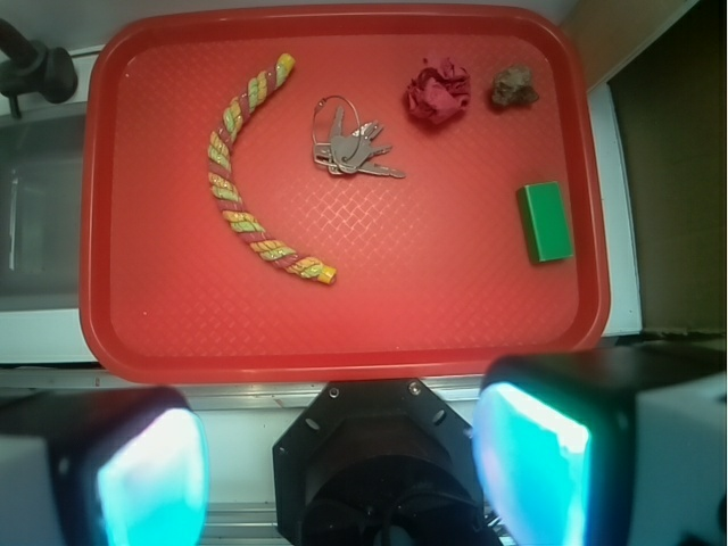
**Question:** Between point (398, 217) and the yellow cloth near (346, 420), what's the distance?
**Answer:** no yellow cloth in this image

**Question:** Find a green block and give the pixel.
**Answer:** (545, 222)

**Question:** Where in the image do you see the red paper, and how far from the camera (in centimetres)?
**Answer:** (440, 92), 27.2 cm

